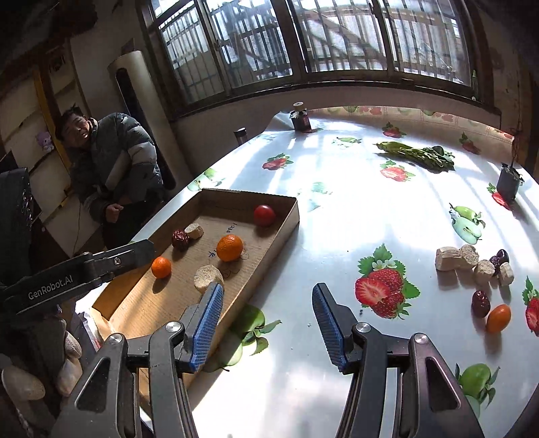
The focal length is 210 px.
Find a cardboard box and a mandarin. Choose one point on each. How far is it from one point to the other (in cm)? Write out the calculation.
Cardboard box: pixel (137, 303), depth ≈ 25.0 cm
Mandarin: pixel (231, 245), depth ≈ 25.0 cm
Offset in the image plane ≈ 17.2 cm
Depth offset = 25.0 - 25.0 = 0.0 cm
Total distance = √(offset in the image plane² + depth offset²) = √(17.2² + 0.0²) = 17.2 cm
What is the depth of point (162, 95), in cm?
150.5
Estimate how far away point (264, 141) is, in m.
0.595
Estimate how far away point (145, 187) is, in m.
0.911
